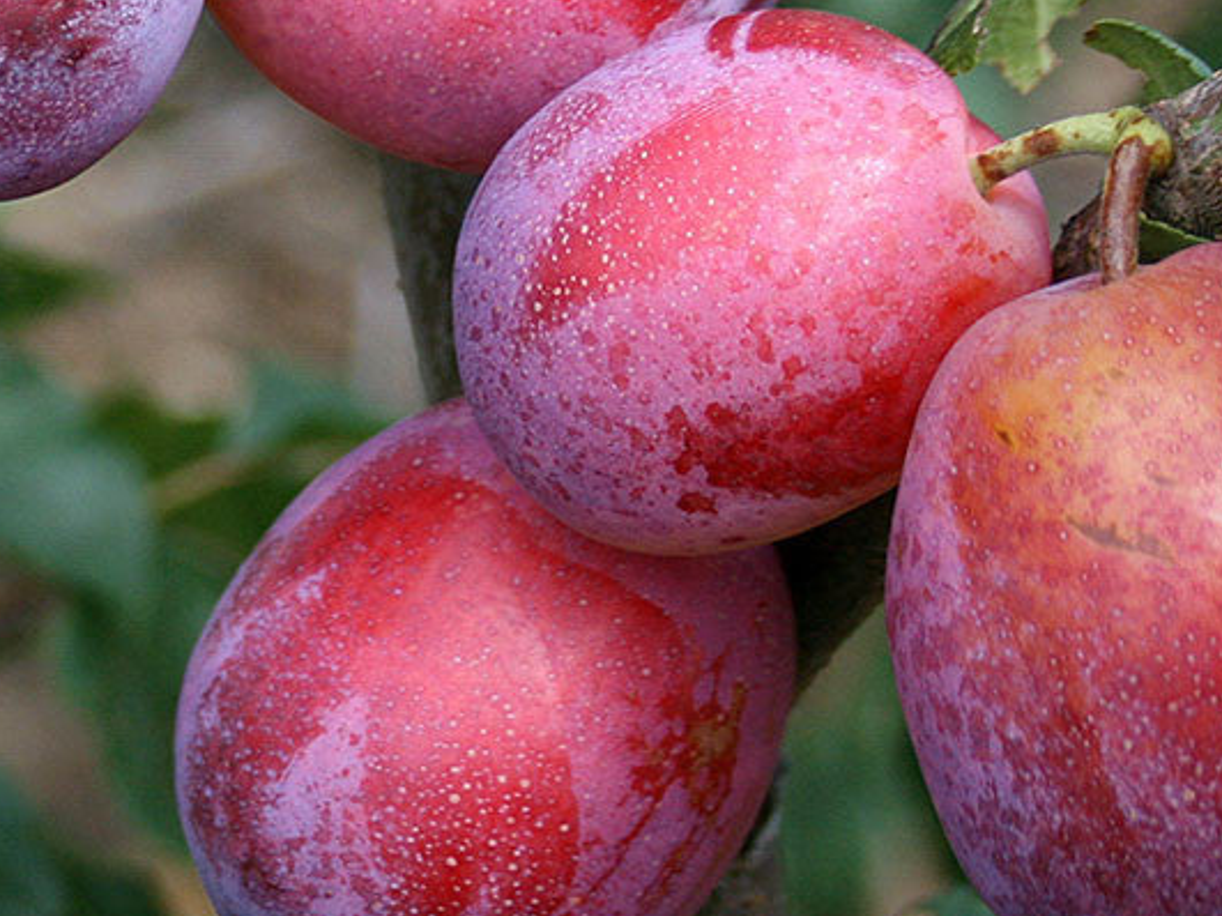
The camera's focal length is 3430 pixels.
the plum stem at 1075,141 measured length: 1.3 cm
